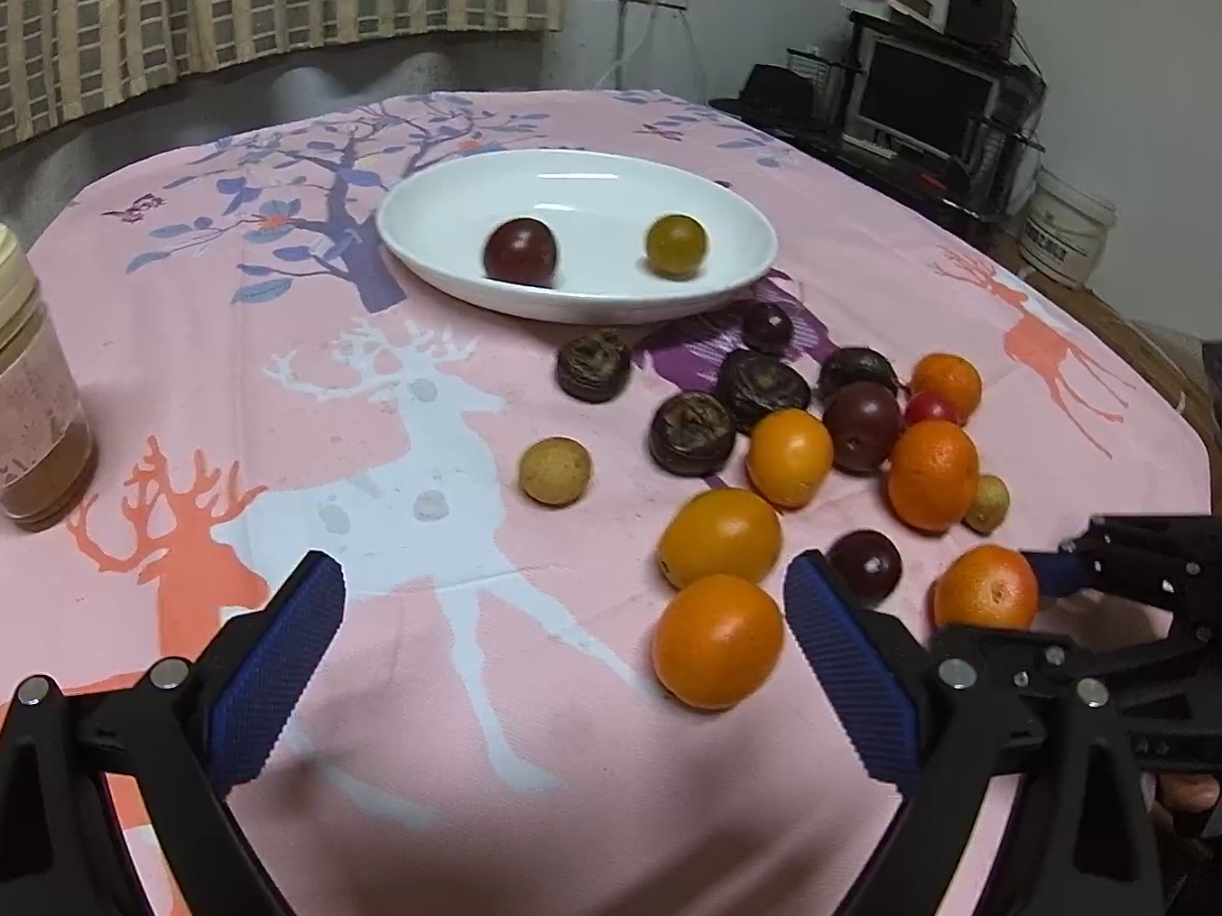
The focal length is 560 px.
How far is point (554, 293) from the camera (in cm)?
24.8
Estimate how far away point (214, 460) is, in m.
0.200
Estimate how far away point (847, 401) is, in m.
0.215
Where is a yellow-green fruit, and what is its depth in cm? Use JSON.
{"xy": [675, 245], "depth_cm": 31.2}
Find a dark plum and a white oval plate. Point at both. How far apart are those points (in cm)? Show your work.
Dark plum: at (522, 252), depth ≈ 28.0 cm
White oval plate: at (571, 191), depth ≈ 42.3 cm
Difference across the image ≈ 9.6 cm
Depth difference = 42.3 - 28.0 = 14.3 cm
Distance = √(difference across the image² + depth difference²) = √(9.6² + 14.3²) = 17.2 cm
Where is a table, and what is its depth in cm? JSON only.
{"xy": [120, 372], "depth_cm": 23.5}
